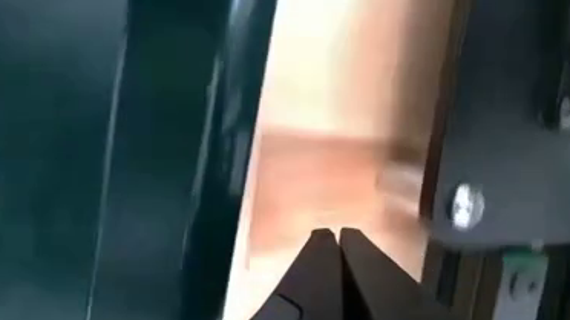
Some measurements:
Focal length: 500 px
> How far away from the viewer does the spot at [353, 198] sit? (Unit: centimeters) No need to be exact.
14 cm
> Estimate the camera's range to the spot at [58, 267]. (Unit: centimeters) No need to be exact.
11 cm
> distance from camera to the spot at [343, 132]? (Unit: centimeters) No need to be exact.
14 cm
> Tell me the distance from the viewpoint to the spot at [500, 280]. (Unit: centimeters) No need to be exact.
14 cm
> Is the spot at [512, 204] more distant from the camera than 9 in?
no
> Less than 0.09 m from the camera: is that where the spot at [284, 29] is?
no
